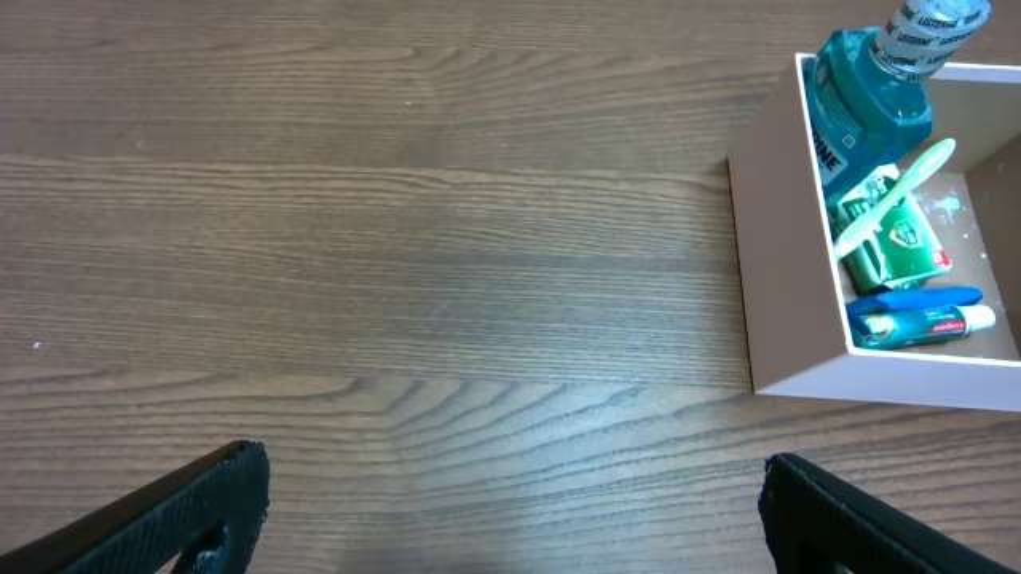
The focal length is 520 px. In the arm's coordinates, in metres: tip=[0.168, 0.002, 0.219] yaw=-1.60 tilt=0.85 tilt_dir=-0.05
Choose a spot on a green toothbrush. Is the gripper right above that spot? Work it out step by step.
Green toothbrush: at (910, 182)
Going straight down, the gripper lands at: (497, 492)
Offset right in the picture ≈ 0.266 m
Offset up in the picture ≈ 0.190 m
Picture right, in the arm's axes = (cos(yaw), sin(yaw)) = (cos(-1.60), sin(-1.60)) = (-0.029, -1.000)
Picture up, in the arm's axes = (-sin(yaw), cos(yaw)) = (1.000, -0.029)
Move = offset right × picture right + offset up × picture up = 0.266 × (-0.029, -1.000) + 0.190 × (1.000, -0.029) = (0.182, -0.272) m
New position = tip + move = (0.168, 0.002) + (0.182, -0.272) = (0.350, -0.270) m
Length of the move = √(0.182² + (-0.272)²) = 0.327 m
Lined up (within 0.02 m)? 0.327 ≥ 0.02, so no
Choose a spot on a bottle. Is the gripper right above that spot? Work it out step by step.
Bottle: at (870, 109)
Going straight down, the gripper lands at: (497, 492)
Offset right in the picture ≈ 0.182 m
Offset up in the picture ≈ 0.178 m
Picture right, in the arm's axes = (cos(yaw), sin(yaw)) = (cos(-1.60), sin(-1.60)) = (-0.029, -1.000)
Picture up, in the arm's axes = (-sin(yaw), cos(yaw)) = (1.000, -0.029)
Move = offset right × picture right + offset up × picture up = 0.182 × (-0.029, -1.000) + 0.178 × (1.000, -0.029) = (0.173, -0.187) m
New position = tip + move = (0.168, 0.002) + (0.173, -0.187) = (0.341, -0.185) m
Length of the move = √(0.173² + (-0.187)²) = 0.255 m
Lined up (within 0.02 m)? 0.255 ≥ 0.02, so no
